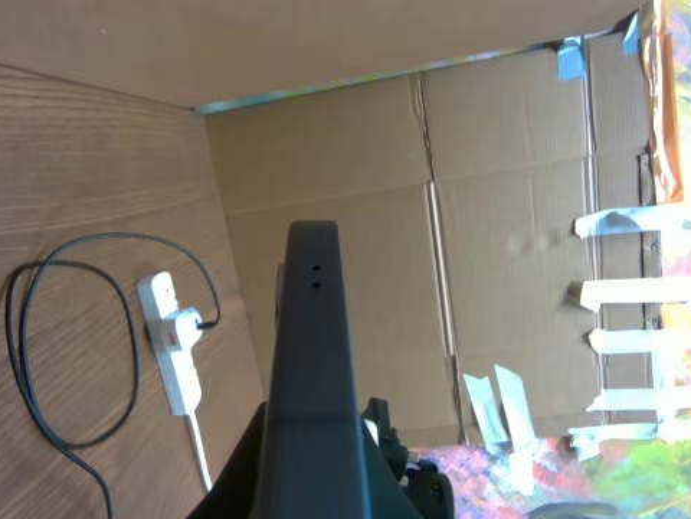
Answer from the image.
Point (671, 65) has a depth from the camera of 34.5 in.
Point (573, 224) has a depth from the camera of 37.4 in.
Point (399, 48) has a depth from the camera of 28.2 in.
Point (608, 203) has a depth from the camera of 36.9 in.
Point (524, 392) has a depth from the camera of 40.8 in.
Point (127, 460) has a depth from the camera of 21.1 in.
